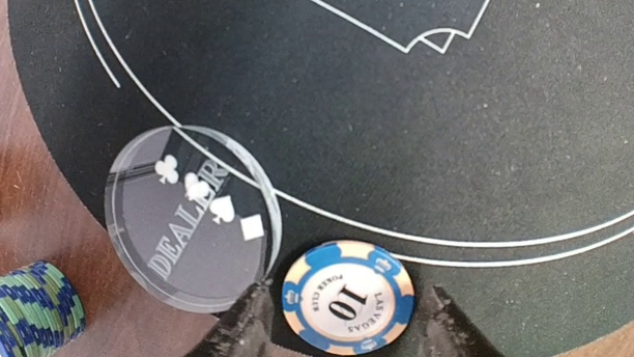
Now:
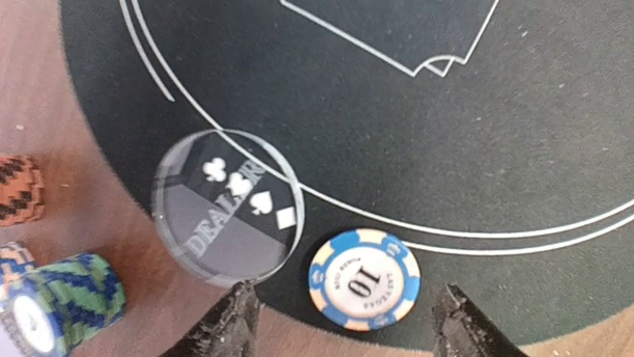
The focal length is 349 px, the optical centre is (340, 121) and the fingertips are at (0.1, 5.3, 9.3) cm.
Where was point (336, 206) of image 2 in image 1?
[312, 212]
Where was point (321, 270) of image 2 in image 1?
[296, 289]
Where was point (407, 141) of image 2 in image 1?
[399, 133]
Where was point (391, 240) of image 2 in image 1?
[379, 254]
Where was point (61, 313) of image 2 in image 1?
[10, 335]
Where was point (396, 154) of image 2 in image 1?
[385, 148]
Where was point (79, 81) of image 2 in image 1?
[24, 68]
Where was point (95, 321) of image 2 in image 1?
[52, 339]
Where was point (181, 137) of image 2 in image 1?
[132, 131]
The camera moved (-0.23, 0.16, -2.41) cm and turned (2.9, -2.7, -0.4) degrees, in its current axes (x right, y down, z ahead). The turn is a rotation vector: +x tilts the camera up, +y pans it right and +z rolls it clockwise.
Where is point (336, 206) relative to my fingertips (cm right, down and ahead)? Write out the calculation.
In image 1: (312, 212)
Lens distortion: small
Corrected for the turn = (312, 212) rotated by (-2.9, 2.7, 0.4) degrees = (328, 231)
Disparity in y = 231 - 206 = 25 px
Pixels from centre = 231 - 121 = 110 px
Depth = (focal length * move down - pixels from centre * move ahead) / disparity = (349 * 0.16 - 110 * (-2.41)) / 25 = (55.84 - (-265.1)) / 25 = 320.94 / 25 = 12.8 cm
Right of the camera = (x - centre x) * depth / focal length = (336 - 340) * 12.8 / 349 = -0.1 cm
Down from the camera = (y - centre y) * depth / focal length = (206 - 121) * 12.8 / 349 = 3.1 cm
From the fingertips = (right, down, depth) - fingertips = (-0.1, 3.1, 12.8) - (0.1, 5.3, 9.3) = (-0.2, -2.2, 3.5) cm
Is that point where the fingertips would close? no
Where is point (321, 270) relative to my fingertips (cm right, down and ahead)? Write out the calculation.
In image 1: (296, 289)
Lens distortion: too large to triangulate
Depth ~ 11.7 cm
Right of the camera ~ -0.7 cm
Down from the camera ~ 5.3 cm
From the fingertips = (right, down, depth) - fingertips = (-0.7, 5.3, 11.7) - (0.1, 5.3, 9.3) = (-0.8, 0.0, 2.4) cm
Is that point where the fingertips would close? no
